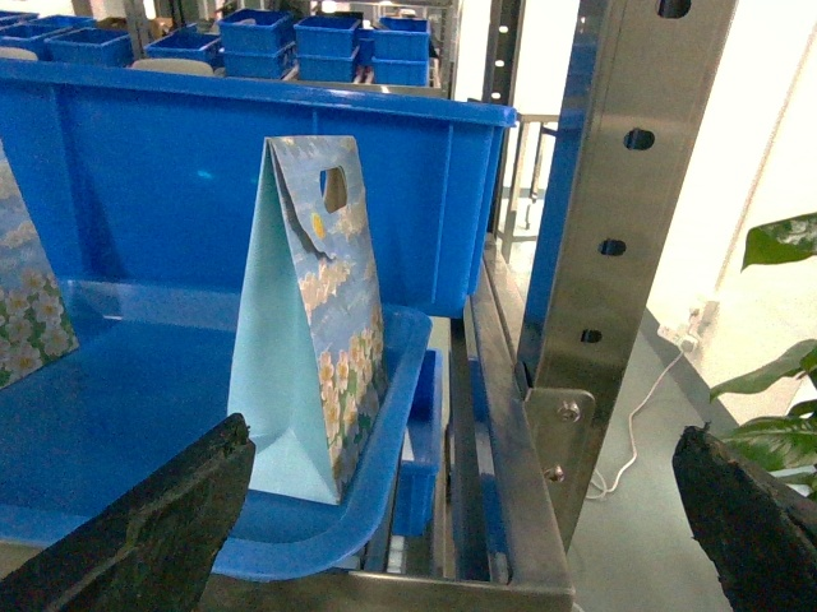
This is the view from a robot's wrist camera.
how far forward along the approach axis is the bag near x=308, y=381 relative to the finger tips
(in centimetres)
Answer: 10.2 cm
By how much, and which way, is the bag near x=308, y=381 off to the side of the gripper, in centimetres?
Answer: 5.9 cm left
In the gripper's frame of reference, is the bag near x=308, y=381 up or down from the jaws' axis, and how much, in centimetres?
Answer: 6.6 cm down
